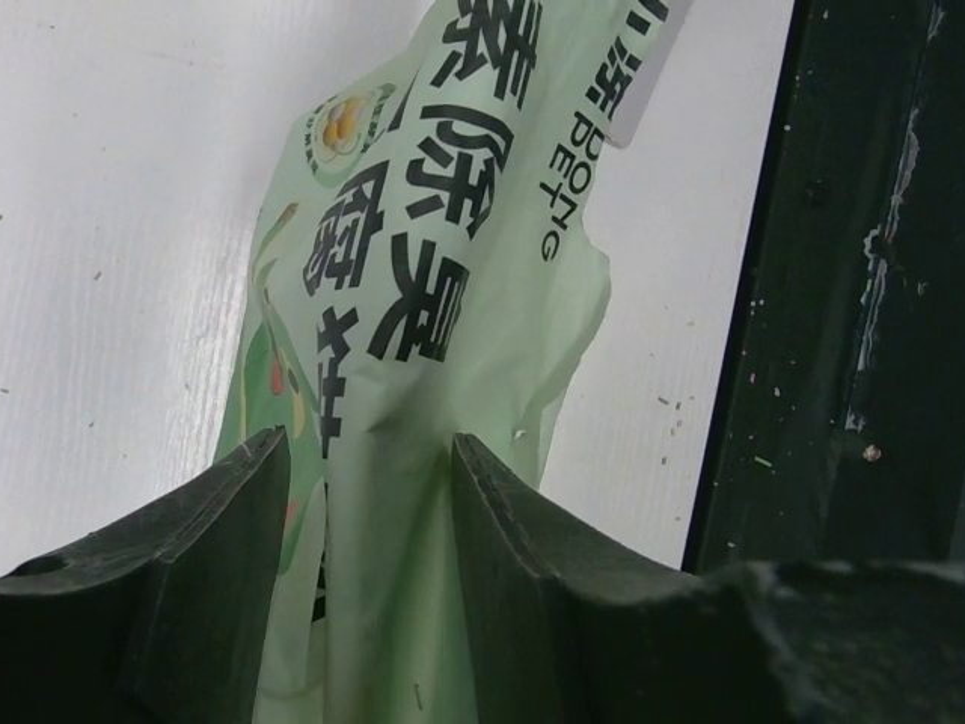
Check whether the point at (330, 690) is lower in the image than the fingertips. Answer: yes
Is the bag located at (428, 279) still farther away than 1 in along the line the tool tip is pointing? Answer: no
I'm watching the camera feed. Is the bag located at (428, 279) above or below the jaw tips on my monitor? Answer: above
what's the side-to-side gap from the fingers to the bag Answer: 0.5 in right
